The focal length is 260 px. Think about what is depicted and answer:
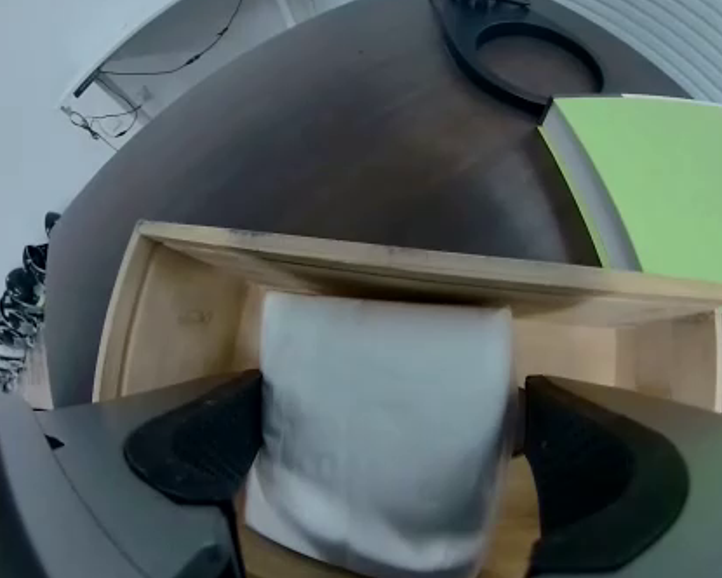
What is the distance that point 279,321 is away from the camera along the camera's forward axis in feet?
0.275

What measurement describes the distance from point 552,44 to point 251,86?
1.053 feet

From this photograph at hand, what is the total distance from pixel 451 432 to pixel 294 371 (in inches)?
1.89

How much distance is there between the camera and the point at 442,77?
0.173m

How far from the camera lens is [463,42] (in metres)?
0.160

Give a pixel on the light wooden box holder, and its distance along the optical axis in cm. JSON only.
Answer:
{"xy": [420, 268], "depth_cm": 6.1}

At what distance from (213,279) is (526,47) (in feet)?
1.072

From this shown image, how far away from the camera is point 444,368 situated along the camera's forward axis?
69 millimetres

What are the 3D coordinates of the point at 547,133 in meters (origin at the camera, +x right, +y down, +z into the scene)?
(0.130, -0.106, 0.138)

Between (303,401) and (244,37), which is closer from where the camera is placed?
(303,401)

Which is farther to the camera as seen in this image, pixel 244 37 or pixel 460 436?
pixel 244 37

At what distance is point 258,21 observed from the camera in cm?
95.3

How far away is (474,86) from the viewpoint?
0.165 m

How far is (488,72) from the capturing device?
0.150 meters

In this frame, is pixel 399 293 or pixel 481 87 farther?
pixel 481 87

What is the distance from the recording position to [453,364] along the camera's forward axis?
2.69 inches

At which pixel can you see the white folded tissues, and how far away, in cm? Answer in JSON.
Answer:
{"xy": [381, 376], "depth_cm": 7.2}

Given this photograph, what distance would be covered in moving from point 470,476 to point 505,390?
2.6 cm

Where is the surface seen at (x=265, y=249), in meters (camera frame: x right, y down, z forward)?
(-0.027, -0.011, 0.073)
